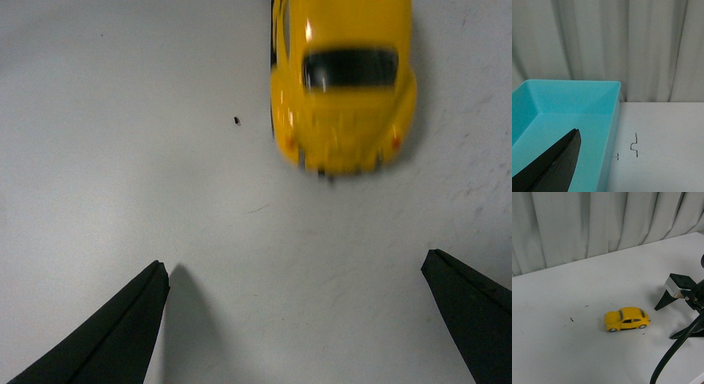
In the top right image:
| fingertip distance (the teal bin at (542, 131)) (inches) | 17 |
